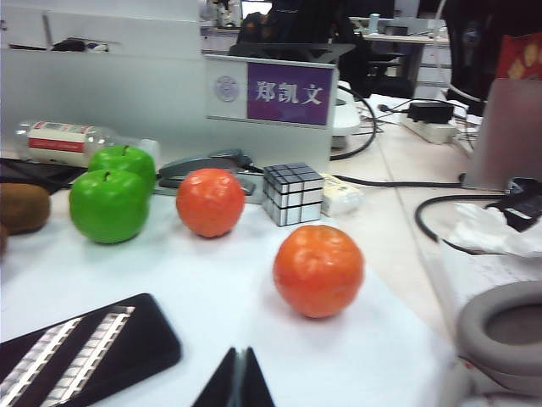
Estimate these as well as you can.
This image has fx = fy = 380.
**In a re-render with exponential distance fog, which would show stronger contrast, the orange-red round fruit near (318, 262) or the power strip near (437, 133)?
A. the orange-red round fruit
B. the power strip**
A

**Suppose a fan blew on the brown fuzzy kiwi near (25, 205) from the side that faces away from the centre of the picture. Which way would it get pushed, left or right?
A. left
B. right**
B

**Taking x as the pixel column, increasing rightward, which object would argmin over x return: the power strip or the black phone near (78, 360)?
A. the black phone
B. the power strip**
A

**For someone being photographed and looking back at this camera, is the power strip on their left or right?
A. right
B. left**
B

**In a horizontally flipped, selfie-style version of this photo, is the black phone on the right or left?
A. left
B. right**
B

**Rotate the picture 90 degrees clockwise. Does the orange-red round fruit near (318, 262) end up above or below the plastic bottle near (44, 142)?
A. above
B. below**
B

